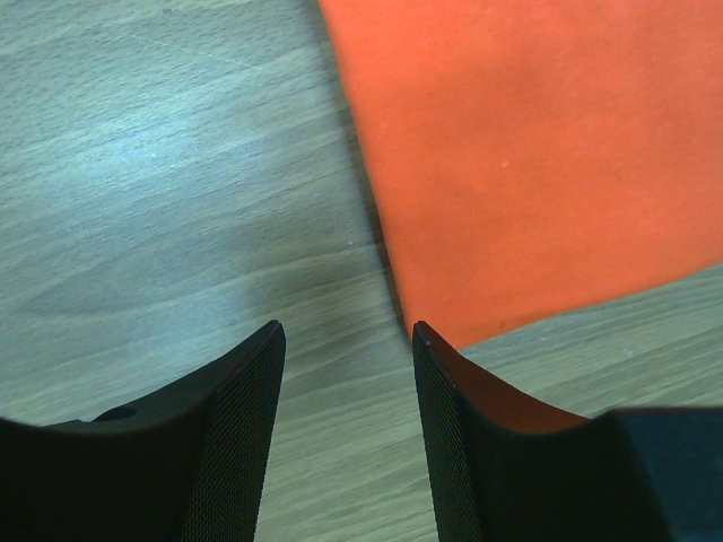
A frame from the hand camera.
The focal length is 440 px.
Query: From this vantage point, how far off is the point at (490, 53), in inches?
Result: 6.2 inches
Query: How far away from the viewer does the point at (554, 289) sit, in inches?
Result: 7.3 inches
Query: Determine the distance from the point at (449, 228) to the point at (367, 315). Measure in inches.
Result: 1.9 inches
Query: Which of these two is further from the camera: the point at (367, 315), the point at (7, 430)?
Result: the point at (367, 315)
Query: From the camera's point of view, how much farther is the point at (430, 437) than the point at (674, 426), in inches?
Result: 3.0 inches
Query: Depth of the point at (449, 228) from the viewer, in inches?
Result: 6.8 inches
